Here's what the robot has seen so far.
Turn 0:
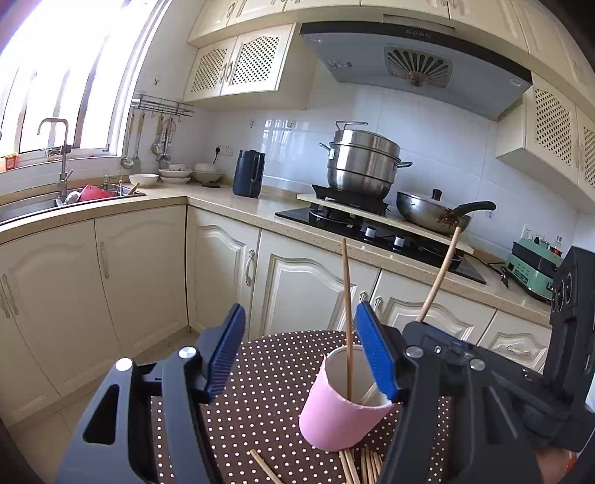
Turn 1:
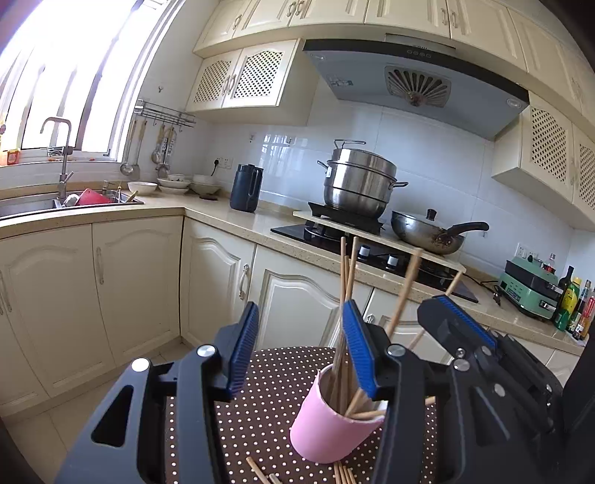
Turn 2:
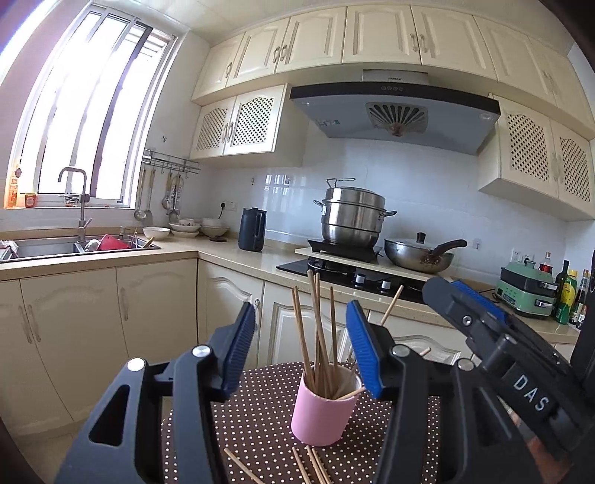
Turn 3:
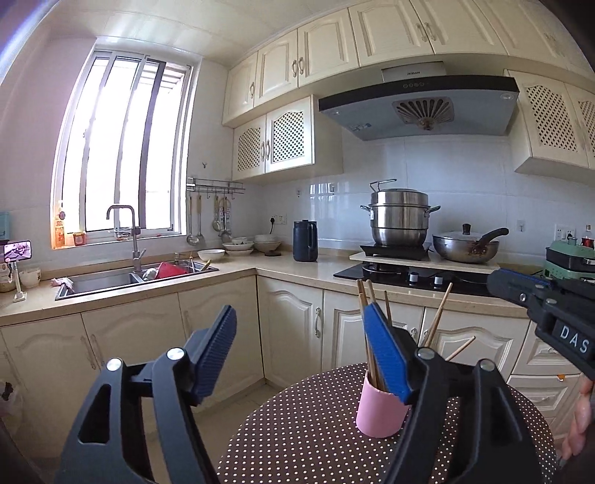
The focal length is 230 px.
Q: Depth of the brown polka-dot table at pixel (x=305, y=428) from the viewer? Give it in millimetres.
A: 289mm.
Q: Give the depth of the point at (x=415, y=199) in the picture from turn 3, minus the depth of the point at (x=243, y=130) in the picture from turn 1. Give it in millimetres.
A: -519mm.
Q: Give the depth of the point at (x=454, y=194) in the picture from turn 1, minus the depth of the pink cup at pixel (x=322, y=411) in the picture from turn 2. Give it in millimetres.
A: 709mm.
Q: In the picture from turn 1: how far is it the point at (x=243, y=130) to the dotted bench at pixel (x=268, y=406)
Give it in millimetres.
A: 1550mm.
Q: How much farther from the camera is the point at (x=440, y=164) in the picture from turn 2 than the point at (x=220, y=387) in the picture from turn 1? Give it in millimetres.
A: 956mm.
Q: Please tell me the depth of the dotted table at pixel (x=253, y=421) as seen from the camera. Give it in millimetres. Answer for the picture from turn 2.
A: 272mm.
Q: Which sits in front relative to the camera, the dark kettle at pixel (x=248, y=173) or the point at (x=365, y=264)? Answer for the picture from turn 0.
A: The point at (x=365, y=264).
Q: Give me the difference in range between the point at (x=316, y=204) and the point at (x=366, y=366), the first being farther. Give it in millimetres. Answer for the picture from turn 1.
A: 730mm.
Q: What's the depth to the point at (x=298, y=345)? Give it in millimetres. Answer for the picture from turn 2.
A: 812mm.
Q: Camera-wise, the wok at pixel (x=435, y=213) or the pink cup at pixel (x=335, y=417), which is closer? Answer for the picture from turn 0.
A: The pink cup.
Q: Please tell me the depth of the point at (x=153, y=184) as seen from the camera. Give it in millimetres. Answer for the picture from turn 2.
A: 1218mm.
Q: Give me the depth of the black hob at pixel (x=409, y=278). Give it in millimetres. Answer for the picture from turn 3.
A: 802mm.
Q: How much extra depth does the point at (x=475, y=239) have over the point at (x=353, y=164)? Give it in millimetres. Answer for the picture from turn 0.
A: 146mm.
